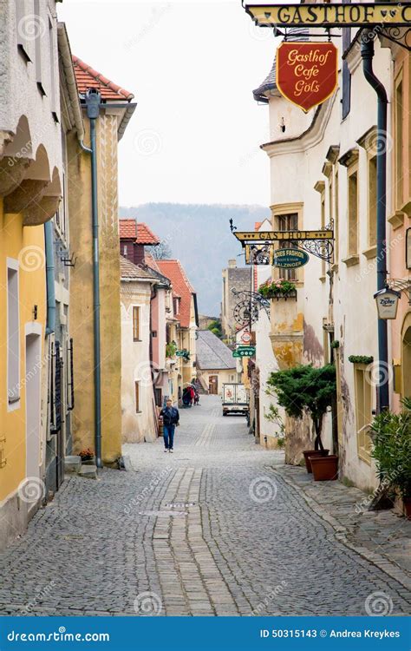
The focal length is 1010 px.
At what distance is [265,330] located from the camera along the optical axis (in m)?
36.4

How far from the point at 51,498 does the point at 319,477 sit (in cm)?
588

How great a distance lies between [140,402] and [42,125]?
1251 inches

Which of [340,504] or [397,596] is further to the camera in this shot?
[340,504]

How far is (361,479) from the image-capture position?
1634cm

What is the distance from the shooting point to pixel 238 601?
26.6 feet

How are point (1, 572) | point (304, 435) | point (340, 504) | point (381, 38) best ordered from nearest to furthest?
point (1, 572), point (381, 38), point (340, 504), point (304, 435)

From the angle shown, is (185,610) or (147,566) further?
(147,566)

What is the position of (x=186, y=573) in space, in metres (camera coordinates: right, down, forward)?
(-0.18, 2.34, 9.52)

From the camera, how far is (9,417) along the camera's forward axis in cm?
1098

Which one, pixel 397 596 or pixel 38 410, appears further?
pixel 38 410

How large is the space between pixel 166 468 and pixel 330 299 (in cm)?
599

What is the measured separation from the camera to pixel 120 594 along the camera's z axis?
8180 mm

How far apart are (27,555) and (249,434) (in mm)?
37304

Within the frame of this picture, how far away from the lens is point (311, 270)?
24.9 metres

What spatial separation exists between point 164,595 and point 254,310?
27622mm

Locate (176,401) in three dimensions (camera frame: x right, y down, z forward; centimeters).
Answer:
(-196, 512, 6794)

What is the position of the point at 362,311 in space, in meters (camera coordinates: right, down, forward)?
(2.52, -0.23, 16.11)

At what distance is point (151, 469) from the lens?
23.3 metres

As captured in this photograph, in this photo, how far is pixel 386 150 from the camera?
1378cm

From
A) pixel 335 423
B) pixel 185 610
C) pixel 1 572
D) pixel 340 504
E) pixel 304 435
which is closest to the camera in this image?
pixel 185 610

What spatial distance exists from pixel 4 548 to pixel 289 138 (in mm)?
18060

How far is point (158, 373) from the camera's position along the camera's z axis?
49969 mm
